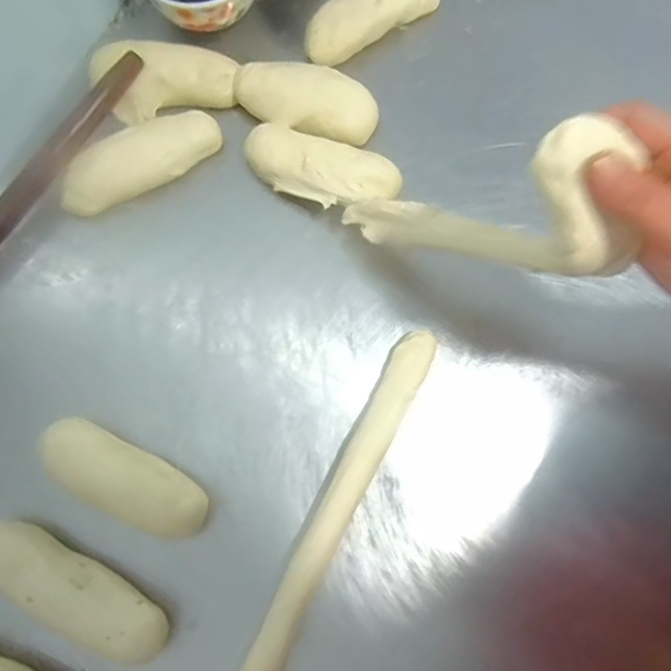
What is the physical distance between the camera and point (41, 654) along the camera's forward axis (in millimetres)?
427

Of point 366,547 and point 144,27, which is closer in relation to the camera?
point 366,547

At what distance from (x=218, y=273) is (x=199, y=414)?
4.66 inches

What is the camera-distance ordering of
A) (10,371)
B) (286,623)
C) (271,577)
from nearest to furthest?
(286,623) → (271,577) → (10,371)

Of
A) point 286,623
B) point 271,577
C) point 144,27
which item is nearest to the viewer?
point 286,623

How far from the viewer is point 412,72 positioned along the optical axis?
1.753ft

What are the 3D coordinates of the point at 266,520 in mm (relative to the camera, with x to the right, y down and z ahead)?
(-52, 139, 440)

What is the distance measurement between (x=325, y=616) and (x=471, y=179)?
0.374m

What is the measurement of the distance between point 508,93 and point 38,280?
455 millimetres

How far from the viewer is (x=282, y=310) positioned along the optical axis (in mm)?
476

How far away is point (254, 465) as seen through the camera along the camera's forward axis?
447 mm

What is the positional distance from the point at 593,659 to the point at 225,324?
0.369 meters

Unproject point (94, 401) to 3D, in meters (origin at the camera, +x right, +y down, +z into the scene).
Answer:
(-0.197, 0.054, 0.476)

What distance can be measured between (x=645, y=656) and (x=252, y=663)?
28.5cm

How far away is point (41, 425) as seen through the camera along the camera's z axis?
48.2cm

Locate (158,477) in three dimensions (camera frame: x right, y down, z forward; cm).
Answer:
(-12.8, 10.3, 42.2)

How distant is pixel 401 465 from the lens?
446mm

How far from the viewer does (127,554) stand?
0.445 metres

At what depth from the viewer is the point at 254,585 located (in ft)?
1.418

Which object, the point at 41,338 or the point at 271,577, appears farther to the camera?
the point at 41,338

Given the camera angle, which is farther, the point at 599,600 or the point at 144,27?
the point at 144,27

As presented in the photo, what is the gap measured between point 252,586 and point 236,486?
7.3 cm

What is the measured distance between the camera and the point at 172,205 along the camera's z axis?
1.632 ft
